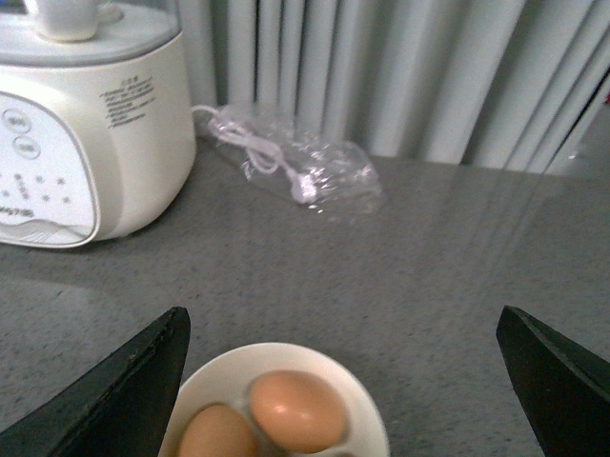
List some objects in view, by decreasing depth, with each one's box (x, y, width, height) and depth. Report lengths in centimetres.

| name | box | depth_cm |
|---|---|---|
| white curtain | [180, 0, 430, 172] | 51.9 |
| white cable | [192, 105, 124, 99] | 47.4 |
| clear plastic bag | [193, 105, 189, 107] | 46.1 |
| white kitchen appliance | [0, 0, 195, 248] | 26.9 |
| white bowl | [158, 343, 232, 114] | 22.3 |
| brown egg | [250, 370, 96, 83] | 21.0 |
| brown egg | [176, 404, 80, 53] | 19.4 |

